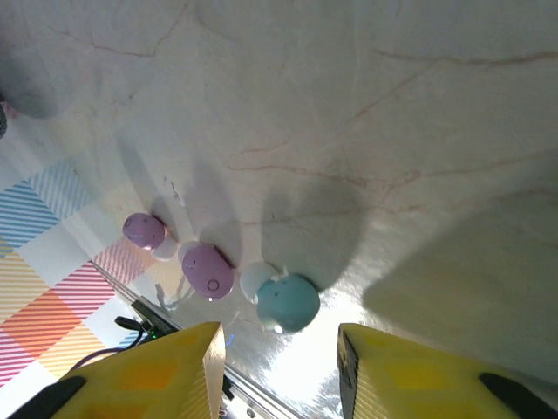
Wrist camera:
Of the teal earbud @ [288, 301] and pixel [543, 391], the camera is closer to pixel [543, 391].
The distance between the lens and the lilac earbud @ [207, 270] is twelve centimetres.
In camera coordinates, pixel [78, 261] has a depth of sixty-two centimetres.
